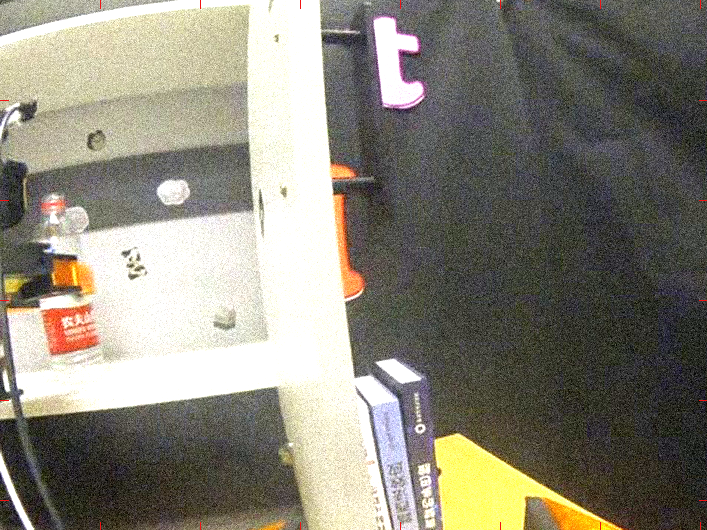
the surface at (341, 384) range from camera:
8.0 inches
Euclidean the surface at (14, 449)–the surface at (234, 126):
27.5 inches
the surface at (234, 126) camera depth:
28.2 inches
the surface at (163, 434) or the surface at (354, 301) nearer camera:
the surface at (163, 434)
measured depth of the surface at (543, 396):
39.2 inches
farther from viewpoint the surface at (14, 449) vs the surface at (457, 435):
the surface at (457, 435)
